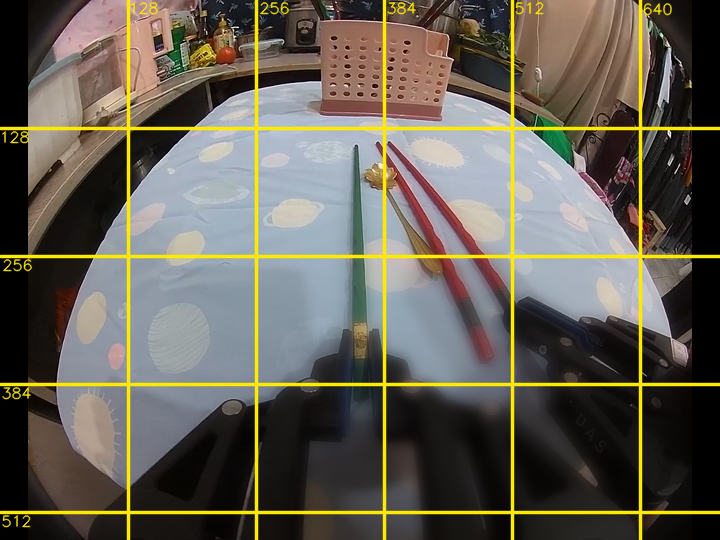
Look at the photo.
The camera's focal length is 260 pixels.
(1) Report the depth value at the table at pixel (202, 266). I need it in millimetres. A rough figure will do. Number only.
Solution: 150
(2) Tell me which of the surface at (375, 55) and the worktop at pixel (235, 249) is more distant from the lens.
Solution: surface at (375, 55)
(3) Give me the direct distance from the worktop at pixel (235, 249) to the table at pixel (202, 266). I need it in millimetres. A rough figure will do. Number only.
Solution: 27
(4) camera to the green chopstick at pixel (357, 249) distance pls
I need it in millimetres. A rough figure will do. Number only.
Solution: 165
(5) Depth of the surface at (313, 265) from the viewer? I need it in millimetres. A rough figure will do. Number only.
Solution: 157
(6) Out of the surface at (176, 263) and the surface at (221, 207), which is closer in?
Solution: surface at (176, 263)
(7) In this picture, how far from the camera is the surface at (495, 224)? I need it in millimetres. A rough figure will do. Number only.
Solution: 194
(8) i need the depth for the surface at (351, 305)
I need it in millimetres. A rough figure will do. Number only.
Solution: 143
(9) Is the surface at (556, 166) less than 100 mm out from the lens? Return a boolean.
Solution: false
